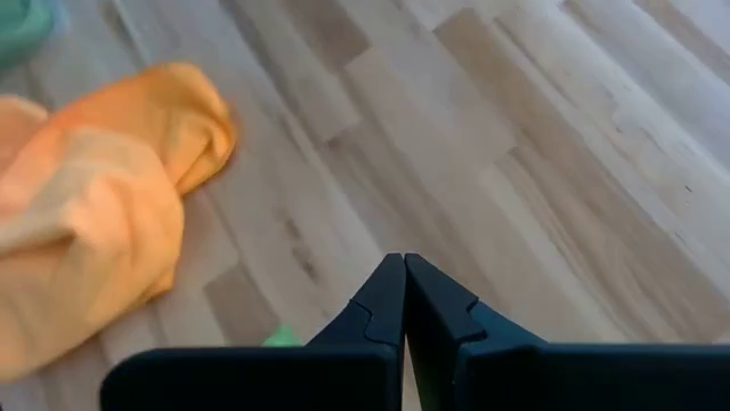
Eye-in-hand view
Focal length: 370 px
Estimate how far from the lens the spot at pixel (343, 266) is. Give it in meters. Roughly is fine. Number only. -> 0.27
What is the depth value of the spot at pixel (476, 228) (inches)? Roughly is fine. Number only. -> 10
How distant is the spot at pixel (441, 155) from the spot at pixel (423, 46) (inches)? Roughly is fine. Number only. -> 4
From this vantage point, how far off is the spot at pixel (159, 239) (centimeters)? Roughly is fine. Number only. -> 26
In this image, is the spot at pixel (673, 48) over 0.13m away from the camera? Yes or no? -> yes
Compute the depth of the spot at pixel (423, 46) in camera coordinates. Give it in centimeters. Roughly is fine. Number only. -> 30
